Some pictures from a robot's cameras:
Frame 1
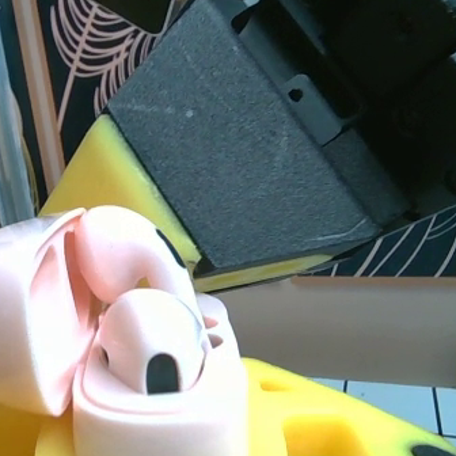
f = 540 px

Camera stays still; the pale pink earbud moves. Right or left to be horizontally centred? right
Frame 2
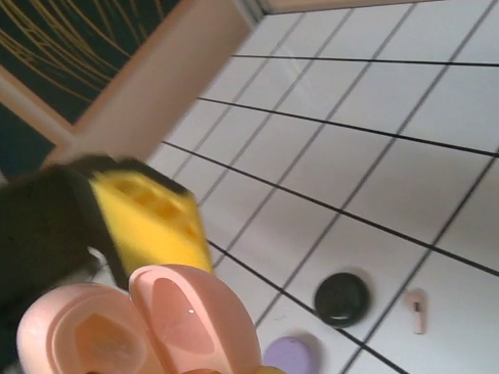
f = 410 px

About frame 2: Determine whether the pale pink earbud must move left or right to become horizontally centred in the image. left
